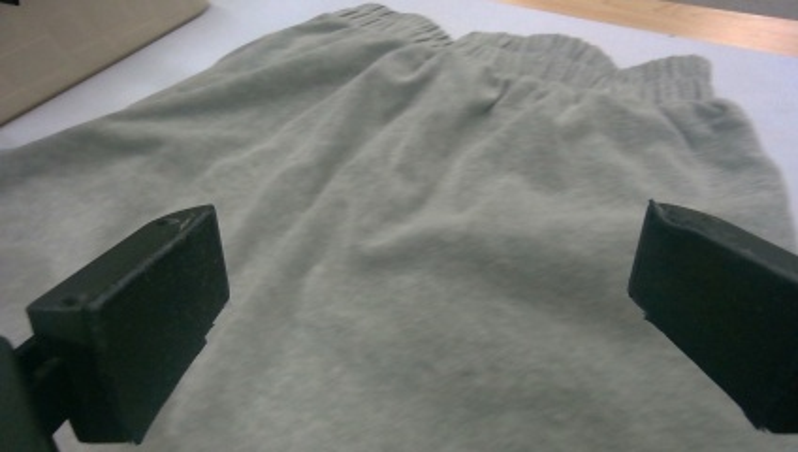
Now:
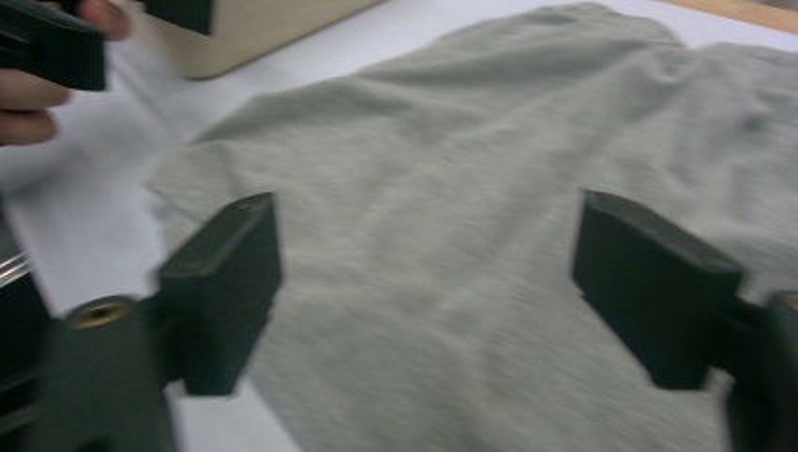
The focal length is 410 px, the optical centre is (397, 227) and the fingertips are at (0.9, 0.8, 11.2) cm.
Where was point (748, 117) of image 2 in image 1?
[473, 106]
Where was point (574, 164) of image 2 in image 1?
[317, 178]
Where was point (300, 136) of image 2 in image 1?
[48, 190]
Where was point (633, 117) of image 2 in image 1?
[384, 119]
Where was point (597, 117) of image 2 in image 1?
[336, 127]
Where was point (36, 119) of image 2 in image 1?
out of view
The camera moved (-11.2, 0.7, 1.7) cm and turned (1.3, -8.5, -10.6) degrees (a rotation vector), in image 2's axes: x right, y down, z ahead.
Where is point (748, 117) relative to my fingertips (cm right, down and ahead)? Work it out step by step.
Same point in image 1: (473, 106)
Lens distortion: small
Corrected for the turn = (473, 106) rotated by (-1.3, 8.5, 10.6) degrees = (558, 133)
Disparity in x = 558 - 748 = -190 px
Pixels from centre = 558 - 397 = 161 px
Depth = (focal length * move right - pixels from centre * move ahead) / disparity = (410 * (-11.2) - 161 * 1.7) / (-190) = (-4592 - 273.7) / (-190) = -4865.7 / (-190) = 25.6 cm
Right of the camera: about 22.1 cm
Down from the camera: about -6.9 cm
From the fingertips = (right, down, depth) - fingertips = (22.1, -6.9, 25.6) - (0.9, 0.8, 11.2) = (21.2, -7.7, 14.4) cm
Would the fingertips close on that exact spot? no
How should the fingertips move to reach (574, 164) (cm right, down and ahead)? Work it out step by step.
Same point in image 1: (317, 178)
Lens distortion: small
Corrected for the turn = (317, 178) rotated by (-1.3, 8.5, 10.6) degrees = (388, 180)
Disparity in x = 388 - 574 = -186 px
Pixels from centre = 388 - 397 = -9 px
Depth = (focal length * move right - pixels from centre * move ahead) / disparity = (410 * (-11.2) - (-9) * 1.7) / (-186) = (-4592 - (-15.3)) / (-186) = -4576.7 / (-186) = 24.6 cm
Right of the camera = (x - centre x) * depth / focal length = (574 - 397) * 24.6 / 410 = 10.6 cm
Down from the camera = (y - centre y) * depth / focal length = (164 - 227) * 24.6 / 410 = -3.8 cm
From the fingertips = (right, down, depth) - fingertips = (10.6, -3.8, 24.6) - (0.9, 0.8, 11.2) = (9.7, -4.6, 13.4) cm
Would the fingertips close on that exact spot? no
